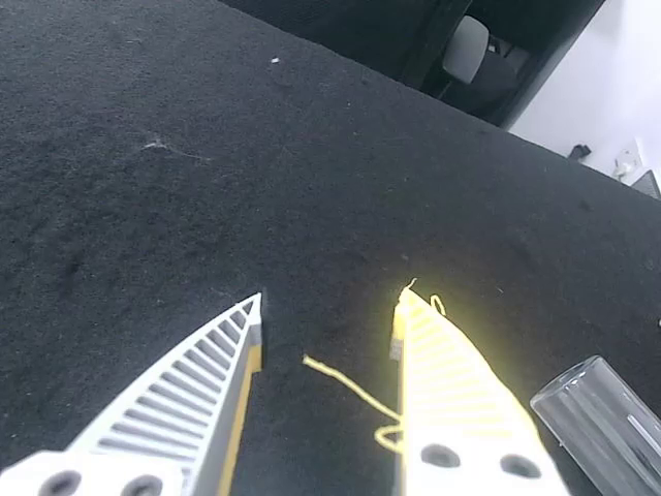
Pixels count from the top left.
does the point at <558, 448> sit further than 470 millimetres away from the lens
no

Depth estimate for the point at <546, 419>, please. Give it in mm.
The depth is 239 millimetres.

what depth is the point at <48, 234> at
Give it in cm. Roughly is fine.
Approximately 23 centimetres.

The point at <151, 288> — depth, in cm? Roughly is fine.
Close to 23 centimetres.

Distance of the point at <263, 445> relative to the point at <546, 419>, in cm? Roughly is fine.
My estimate is 15 centimetres.

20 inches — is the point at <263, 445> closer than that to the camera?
yes

